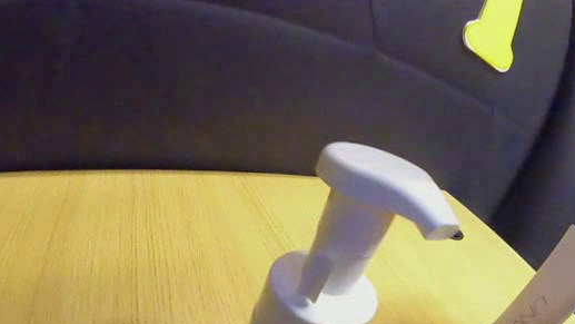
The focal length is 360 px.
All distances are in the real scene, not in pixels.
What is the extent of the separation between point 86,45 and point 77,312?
0.923 ft

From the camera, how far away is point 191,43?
13.68 inches

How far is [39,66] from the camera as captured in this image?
28.9 centimetres

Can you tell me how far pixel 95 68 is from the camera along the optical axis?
1.041 ft

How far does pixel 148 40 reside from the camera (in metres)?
0.327

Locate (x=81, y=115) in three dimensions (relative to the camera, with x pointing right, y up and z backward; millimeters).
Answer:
(-208, 69, -334)

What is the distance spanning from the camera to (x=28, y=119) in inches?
12.12

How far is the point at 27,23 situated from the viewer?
0.857 ft

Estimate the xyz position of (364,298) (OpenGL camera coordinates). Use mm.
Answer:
(29, -54, -118)

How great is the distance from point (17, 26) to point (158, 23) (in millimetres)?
144

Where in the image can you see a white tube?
(547, 294)

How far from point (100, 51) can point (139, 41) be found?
0.040m

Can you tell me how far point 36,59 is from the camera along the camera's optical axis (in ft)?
0.932

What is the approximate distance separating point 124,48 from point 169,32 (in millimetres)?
48

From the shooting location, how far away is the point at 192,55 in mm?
355
